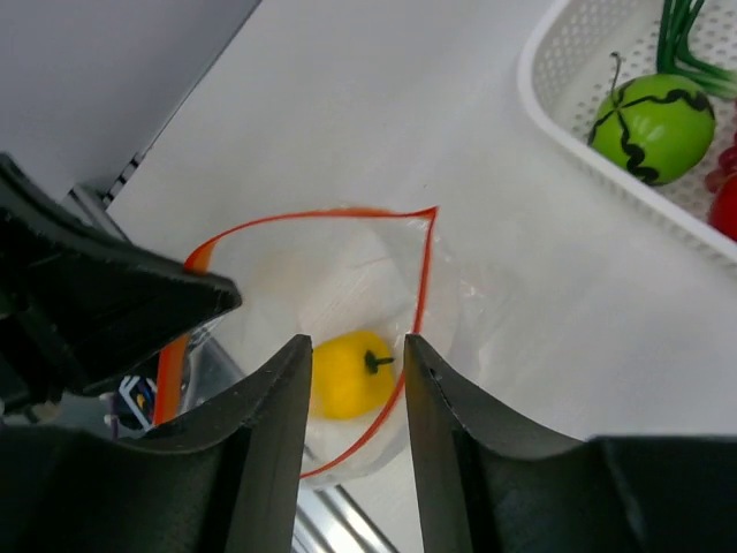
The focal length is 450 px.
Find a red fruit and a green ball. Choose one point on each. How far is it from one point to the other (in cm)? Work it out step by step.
Red fruit: at (722, 213), depth ≈ 30.1 cm
Green ball: at (653, 131), depth ≈ 31.3 cm
Offset across the image ≈ 7.1 cm
Depth offset = 31.3 − 30.1 = 1.2 cm
Distance = √(offset across the image² + depth offset²) = √(7.1² + 1.2²) = 7.2 cm
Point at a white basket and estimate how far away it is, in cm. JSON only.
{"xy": [564, 75], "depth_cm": 40.3}
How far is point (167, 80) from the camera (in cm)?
64.0
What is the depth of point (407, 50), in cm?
49.2
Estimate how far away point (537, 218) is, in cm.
40.8
